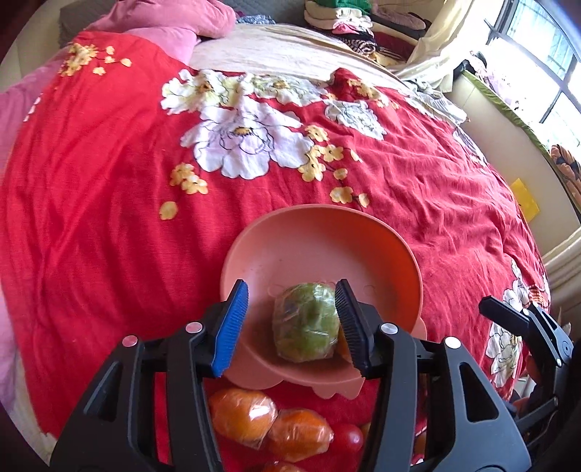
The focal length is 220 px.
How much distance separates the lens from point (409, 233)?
21.2cm

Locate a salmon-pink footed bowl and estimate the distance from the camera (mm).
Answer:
(326, 214), 180 mm

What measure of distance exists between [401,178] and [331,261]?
15.5 centimetres

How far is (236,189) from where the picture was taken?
0.19m

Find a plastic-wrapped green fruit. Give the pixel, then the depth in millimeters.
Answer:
(305, 326), 123 millimeters

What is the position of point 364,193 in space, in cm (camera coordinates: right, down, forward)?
(7.6, -4.0, 21.8)

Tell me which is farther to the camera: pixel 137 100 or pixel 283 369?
pixel 137 100

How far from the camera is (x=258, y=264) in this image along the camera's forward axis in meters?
0.16

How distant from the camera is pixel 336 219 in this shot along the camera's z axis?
0.18 metres

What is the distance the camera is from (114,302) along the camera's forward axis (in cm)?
12.8

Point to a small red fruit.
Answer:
(346,439)

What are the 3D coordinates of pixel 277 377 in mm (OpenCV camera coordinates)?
(-8, 91, 120)

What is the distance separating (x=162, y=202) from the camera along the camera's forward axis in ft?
0.56

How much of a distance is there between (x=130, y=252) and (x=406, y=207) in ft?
0.89

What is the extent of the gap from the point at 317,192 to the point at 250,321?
0.13 meters

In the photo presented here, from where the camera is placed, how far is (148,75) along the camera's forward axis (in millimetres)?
205

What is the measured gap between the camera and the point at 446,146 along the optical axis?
35.3 cm

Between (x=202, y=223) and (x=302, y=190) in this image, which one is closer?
(x=202, y=223)

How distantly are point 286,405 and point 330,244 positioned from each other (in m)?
0.13

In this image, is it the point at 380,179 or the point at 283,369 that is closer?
the point at 283,369
